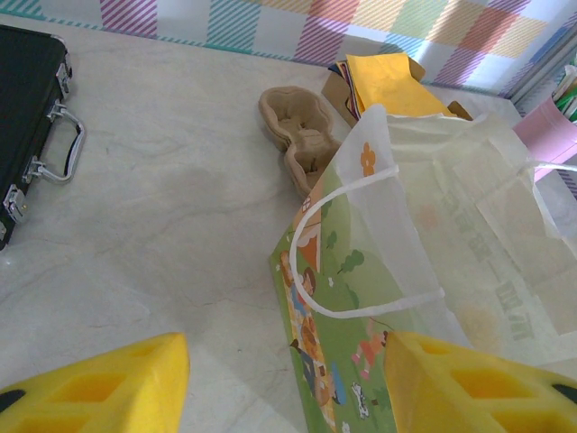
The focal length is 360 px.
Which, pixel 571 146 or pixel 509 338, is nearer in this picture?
pixel 509 338

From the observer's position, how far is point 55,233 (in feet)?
1.285

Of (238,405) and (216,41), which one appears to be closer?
(238,405)

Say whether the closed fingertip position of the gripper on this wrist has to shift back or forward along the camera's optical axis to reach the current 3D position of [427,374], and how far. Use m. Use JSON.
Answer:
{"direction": "back", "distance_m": 0.025}

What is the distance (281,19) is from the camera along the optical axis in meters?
0.646

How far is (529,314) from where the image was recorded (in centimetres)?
26.5

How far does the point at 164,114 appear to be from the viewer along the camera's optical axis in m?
0.528

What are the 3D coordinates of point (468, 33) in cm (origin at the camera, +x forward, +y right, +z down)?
(73.8, 39.0, -38.7)

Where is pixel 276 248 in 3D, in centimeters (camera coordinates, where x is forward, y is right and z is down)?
(42.6, -0.8, 3.7)

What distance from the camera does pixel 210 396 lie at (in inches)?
13.88

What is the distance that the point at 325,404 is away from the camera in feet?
1.089

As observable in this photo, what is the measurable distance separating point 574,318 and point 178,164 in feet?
1.464

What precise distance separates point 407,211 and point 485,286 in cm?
16.3

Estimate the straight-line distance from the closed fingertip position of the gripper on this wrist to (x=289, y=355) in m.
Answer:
0.326

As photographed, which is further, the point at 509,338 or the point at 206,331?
the point at 206,331

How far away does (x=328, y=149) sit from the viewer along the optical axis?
516 mm

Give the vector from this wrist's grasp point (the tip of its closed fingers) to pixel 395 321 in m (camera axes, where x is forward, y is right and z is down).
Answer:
(0.127, 0.069, 0.029)

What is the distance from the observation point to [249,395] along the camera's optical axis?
1.191 ft

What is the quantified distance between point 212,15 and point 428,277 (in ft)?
2.030

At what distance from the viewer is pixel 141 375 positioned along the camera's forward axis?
6.8 cm

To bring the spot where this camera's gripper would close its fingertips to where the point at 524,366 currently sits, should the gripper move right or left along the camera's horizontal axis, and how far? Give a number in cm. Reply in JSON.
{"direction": "right", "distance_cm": 4.8}

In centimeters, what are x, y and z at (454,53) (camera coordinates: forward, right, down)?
(77.5, 37.9, -36.3)

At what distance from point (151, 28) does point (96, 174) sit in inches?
13.02

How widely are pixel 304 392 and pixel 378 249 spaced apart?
0.215 meters

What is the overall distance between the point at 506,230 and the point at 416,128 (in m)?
0.107

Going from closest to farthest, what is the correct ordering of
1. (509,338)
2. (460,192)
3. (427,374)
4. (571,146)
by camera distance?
(427,374) → (509,338) → (460,192) → (571,146)

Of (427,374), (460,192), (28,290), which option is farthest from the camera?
(28,290)
